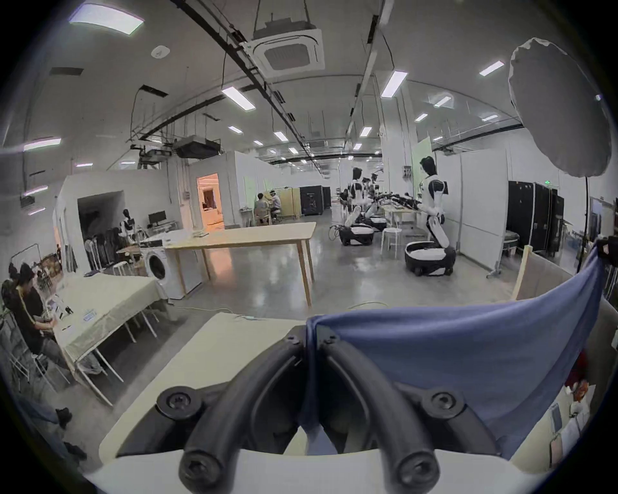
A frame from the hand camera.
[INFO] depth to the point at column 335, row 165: 7.2 m
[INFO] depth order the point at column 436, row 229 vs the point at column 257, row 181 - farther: the point at column 257, row 181
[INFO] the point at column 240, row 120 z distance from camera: 6.1 m
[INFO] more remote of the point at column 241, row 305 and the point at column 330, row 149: the point at column 330, row 149
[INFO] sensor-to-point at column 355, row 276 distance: 2.4 m
